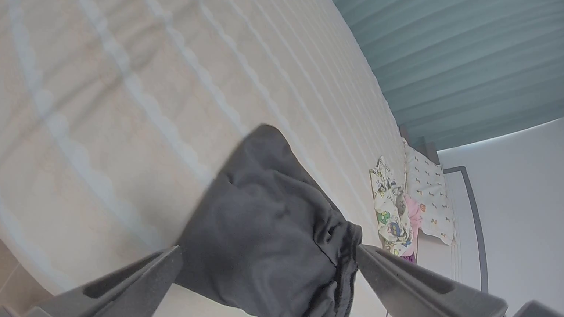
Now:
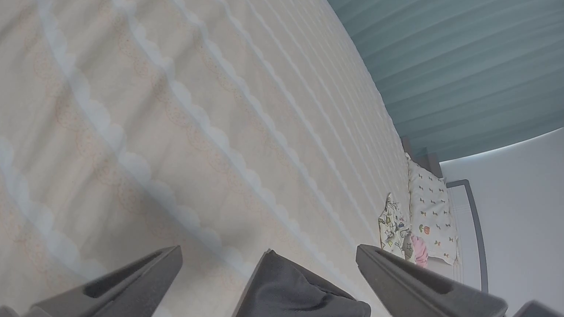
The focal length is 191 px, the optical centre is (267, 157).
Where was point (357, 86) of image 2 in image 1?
[350, 60]
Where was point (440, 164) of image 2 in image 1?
[438, 152]
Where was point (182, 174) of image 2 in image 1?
[204, 49]
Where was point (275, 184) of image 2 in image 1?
[270, 84]
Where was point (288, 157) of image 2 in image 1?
[281, 73]
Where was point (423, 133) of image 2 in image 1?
[421, 122]
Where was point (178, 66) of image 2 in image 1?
out of view
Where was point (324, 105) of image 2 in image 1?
[315, 57]
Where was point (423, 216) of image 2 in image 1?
[418, 194]
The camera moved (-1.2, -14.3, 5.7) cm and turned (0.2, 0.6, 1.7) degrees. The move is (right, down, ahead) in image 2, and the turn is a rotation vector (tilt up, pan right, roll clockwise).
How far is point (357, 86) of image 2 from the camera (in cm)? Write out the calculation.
Same point in image 1: (350, 60)
Lens distortion: too large to triangulate
Depth ≈ 65.5 cm
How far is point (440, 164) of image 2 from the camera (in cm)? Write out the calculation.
Same point in image 1: (438, 152)
Lens distortion: too large to triangulate
Depth ≈ 136.9 cm
